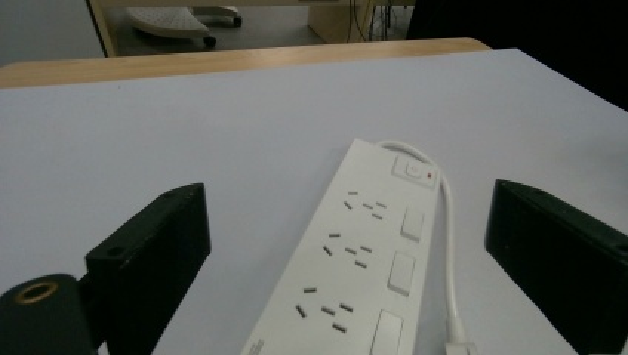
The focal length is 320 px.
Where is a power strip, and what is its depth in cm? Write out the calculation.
Position in the image: (342, 306)
Opposite edges: (301, 241), (419, 303)
Apparent size = √((419 - 301)² + (303 - 241)²) = 133 px
Physical size ≈ 8.3 cm
Depth = focal length · physical size / apparent size = 320 · 8.3 / 133 = 20.0 cm
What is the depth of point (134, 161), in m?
0.28
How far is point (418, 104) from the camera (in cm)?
41.3
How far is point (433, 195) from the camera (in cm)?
26.4
